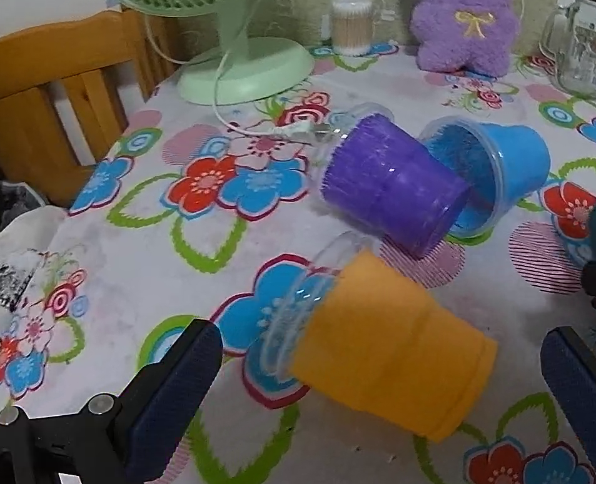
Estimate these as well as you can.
distance camera to the spot at pixel [424, 2] (cm): 37.1
point-to-point distance the spot at pixel [301, 266]–the blue cup at [491, 171] (cm): 12.9
camera range to the orange cup at [388, 359] (cm): 13.2
the purple cup at [391, 187] range from camera (cm): 20.2
d(the purple cup at [391, 187], the orange cup at [388, 359]) (cm): 10.3
the cotton swab box at [354, 25] camera range (cm): 42.9
